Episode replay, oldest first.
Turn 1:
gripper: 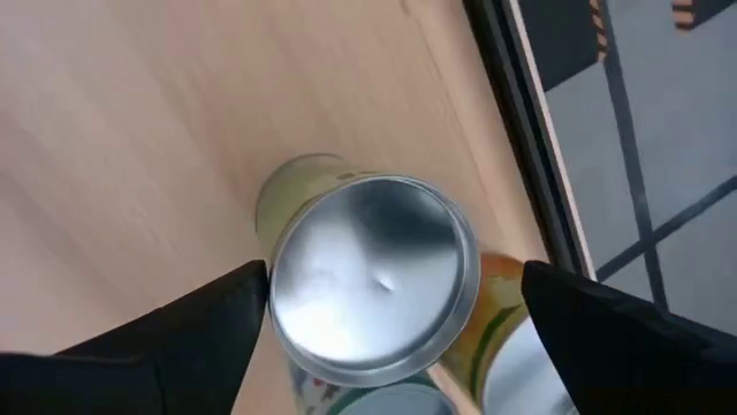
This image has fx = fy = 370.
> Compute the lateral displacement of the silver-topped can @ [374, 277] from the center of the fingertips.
0.008 m left.
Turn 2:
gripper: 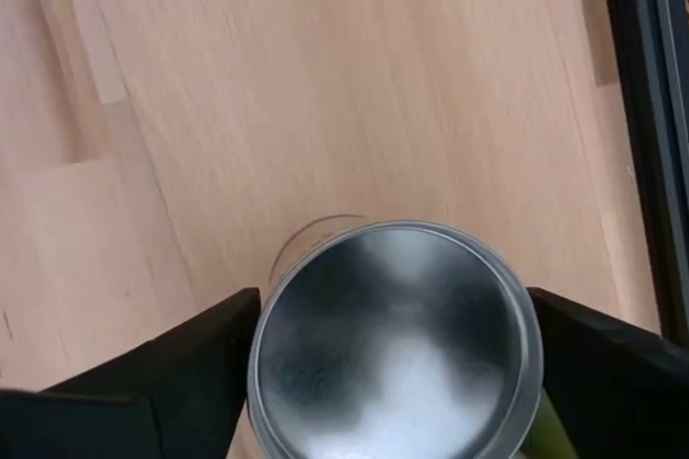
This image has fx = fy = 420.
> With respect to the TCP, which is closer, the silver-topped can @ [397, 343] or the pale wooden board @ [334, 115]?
The silver-topped can.
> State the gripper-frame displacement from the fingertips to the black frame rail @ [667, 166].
0.172 m right, 0.008 m up, 0.144 m forward.
